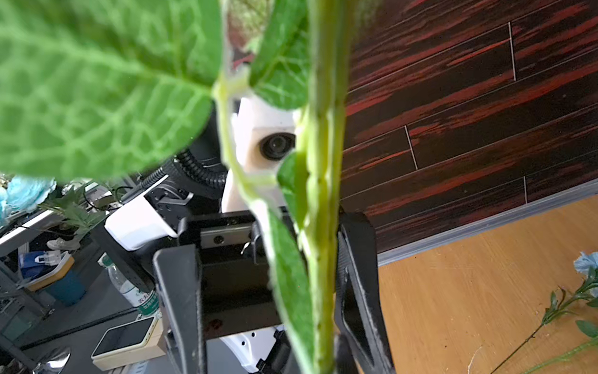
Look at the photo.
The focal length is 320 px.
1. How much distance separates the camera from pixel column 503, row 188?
The camera is 76.1 cm from pixel column 503, row 188.
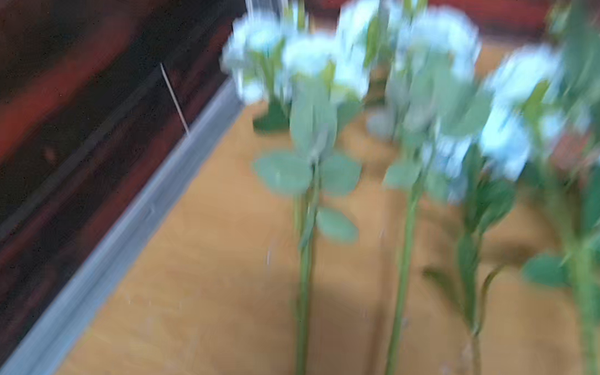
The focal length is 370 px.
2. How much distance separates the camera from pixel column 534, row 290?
The camera is 23.0 cm from pixel column 534, row 290.
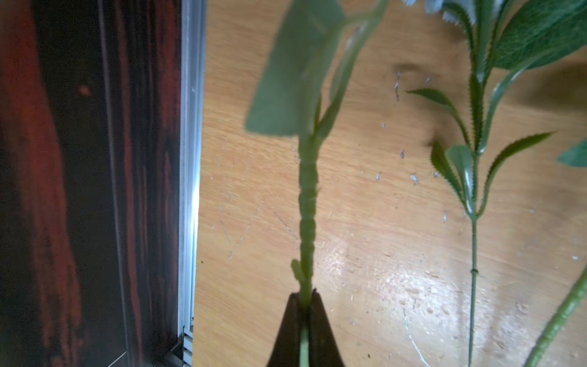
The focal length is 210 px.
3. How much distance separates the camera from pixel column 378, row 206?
The camera is 16.2 cm from pixel column 378, row 206.
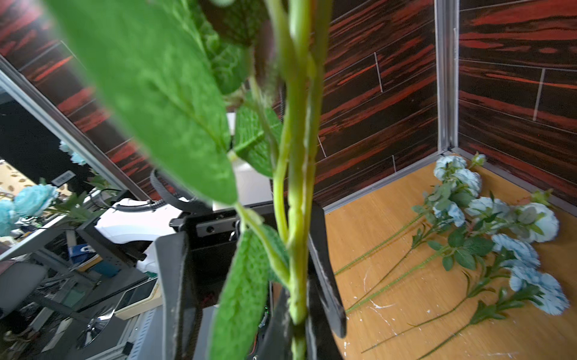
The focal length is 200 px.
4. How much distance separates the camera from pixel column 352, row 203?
The camera is 71.2 cm from pixel column 352, row 203.
